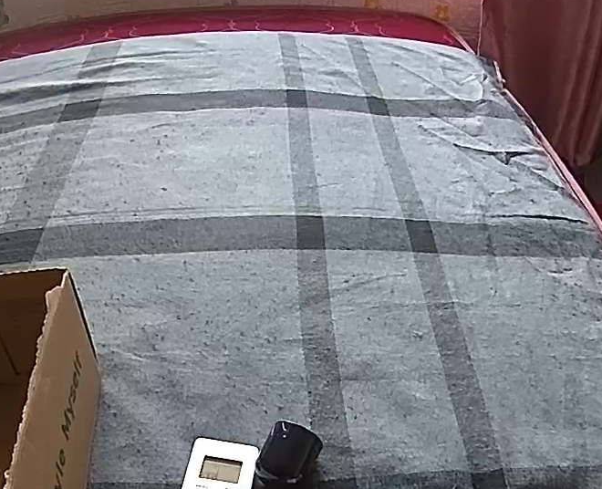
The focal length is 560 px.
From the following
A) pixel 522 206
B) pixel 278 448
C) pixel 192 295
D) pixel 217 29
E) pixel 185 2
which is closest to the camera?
pixel 278 448

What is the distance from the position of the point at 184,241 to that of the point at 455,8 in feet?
3.598

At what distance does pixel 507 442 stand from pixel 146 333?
1.012 feet

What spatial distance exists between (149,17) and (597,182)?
3.832 feet

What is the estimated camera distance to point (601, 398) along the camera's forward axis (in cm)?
43.1

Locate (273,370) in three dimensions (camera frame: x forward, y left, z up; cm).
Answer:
(43.6, 2.2, -10.0)

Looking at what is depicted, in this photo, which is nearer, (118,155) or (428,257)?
(428,257)

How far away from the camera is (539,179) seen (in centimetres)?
68.6

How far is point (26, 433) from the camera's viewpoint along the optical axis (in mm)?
256

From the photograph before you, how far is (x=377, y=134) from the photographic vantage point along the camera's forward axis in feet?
2.444

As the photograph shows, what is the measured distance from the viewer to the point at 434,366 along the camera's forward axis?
0.450 meters

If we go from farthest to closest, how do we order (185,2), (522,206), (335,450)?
(185,2) → (522,206) → (335,450)

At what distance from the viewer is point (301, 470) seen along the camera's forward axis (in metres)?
0.349

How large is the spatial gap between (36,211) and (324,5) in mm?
963

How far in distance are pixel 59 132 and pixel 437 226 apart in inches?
19.94

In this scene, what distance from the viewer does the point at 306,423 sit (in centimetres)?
39.8

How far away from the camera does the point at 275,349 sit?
0.453 metres

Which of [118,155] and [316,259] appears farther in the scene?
[118,155]

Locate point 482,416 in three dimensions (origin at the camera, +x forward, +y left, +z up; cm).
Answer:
(41.2, -14.5, -12.8)

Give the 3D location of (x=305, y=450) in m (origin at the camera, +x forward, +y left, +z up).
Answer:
(0.354, -0.003, -0.135)

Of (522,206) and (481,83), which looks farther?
(481,83)

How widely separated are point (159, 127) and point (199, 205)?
191 mm

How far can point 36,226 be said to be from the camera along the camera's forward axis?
1.858 ft
